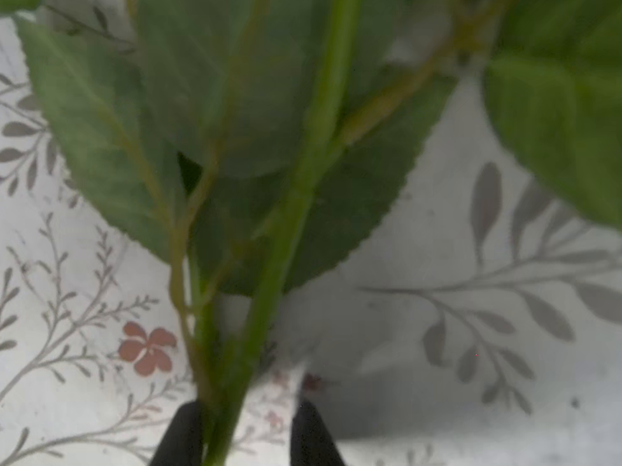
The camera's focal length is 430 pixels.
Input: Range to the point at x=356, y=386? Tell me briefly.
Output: From the lens, the point at x=356, y=386 is about 97 mm away.
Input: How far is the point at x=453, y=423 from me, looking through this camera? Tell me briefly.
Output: Looking through the camera, the point at x=453, y=423 is about 97 mm away.
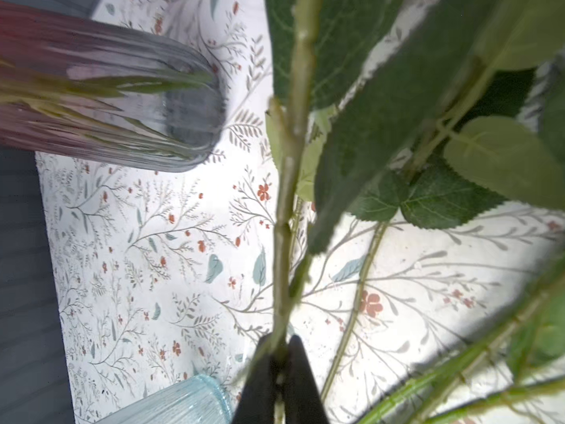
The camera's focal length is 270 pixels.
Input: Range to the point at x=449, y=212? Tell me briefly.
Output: From the lens, the point at x=449, y=212 is about 133 mm away.
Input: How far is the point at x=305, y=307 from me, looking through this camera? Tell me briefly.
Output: Looking through the camera, the point at x=305, y=307 is about 200 mm away.
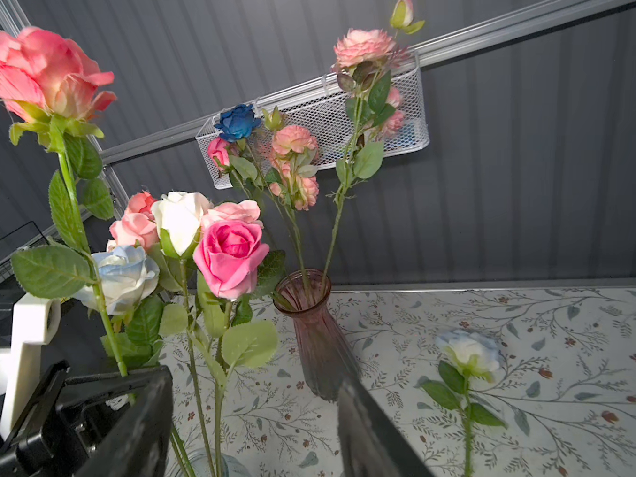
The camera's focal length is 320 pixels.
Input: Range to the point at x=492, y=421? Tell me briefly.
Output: From the lens, the point at x=492, y=421 is about 534 mm away.
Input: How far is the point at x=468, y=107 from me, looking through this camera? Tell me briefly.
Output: Looking through the camera, the point at x=468, y=107 is about 578 mm away.
